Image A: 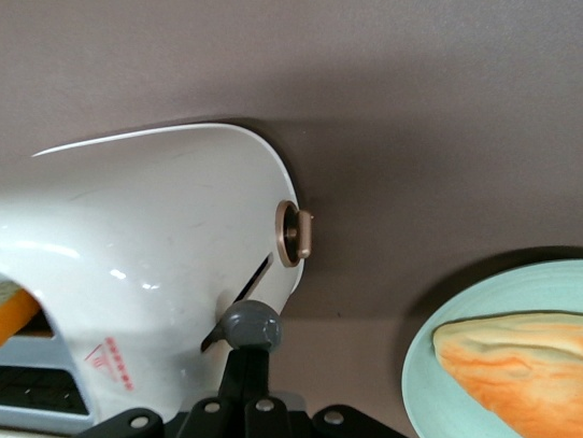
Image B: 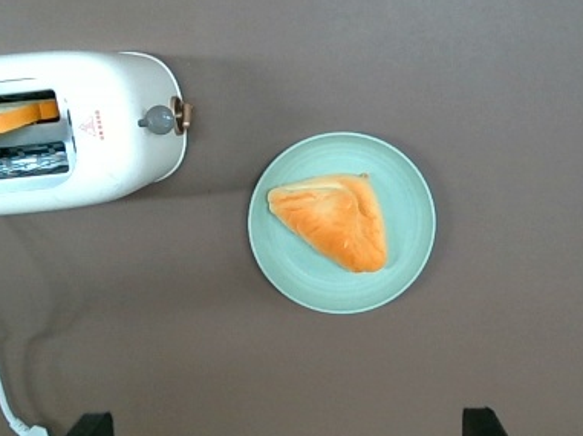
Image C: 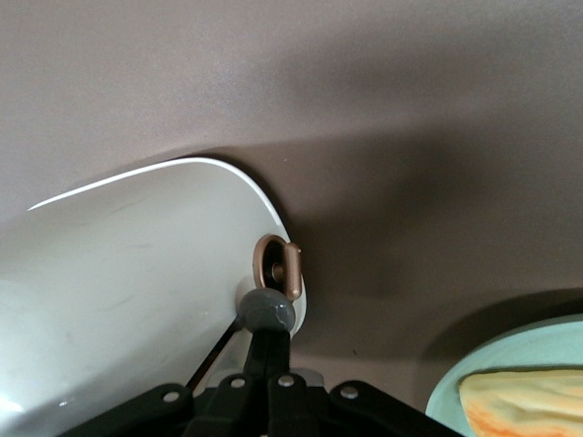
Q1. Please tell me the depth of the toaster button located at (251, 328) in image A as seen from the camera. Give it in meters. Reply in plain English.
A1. The toaster button located at (251, 328) in image A lies at roughly 0.15m from the camera.

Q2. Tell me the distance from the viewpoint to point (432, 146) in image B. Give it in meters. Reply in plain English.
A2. The scene depth at point (432, 146) in image B is 0.62m.

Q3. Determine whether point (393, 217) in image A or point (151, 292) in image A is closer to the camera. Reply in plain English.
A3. Comparing point (393, 217) in image A and point (151, 292) in image A, the smaller distance from the camera belongs to point (151, 292) in image A.

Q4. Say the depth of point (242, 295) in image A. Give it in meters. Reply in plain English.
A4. Relative to the camera, point (242, 295) in image A sits at a depth of 0.19m.

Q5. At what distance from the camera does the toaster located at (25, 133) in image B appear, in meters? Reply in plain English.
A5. The camera sees the toaster located at (25, 133) in image B at a depth of 0.49m.

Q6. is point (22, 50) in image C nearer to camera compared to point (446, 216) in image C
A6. no

